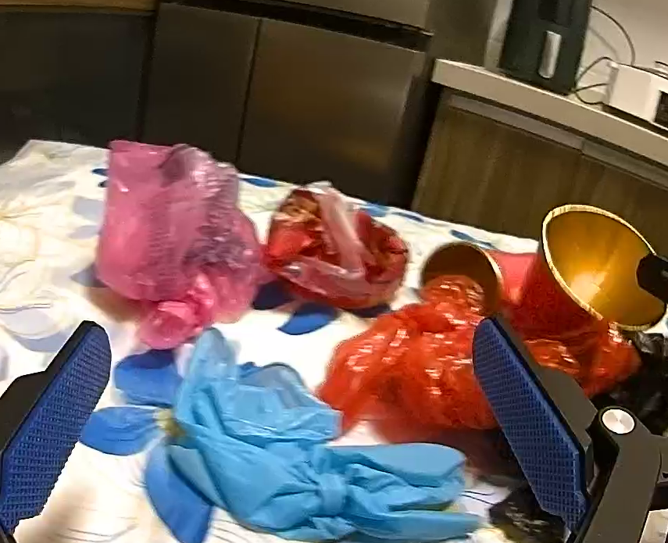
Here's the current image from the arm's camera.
Q: Under 42 cm from the camera, pixel (x=626, y=234)?
A: Yes
B: No
A: A: Yes
Q: Find the distance between pixel (x=223, y=383) and the camera.
A: 19.0 cm
B: 5.5 cm
C: 10.2 cm
D: 35.5 cm
A: A: 19.0 cm
Q: Please report the distance between the lens and pixel (x=623, y=166).
A: 80.5 cm
B: 128.7 cm
C: 50.3 cm
D: 205.9 cm
A: A: 80.5 cm
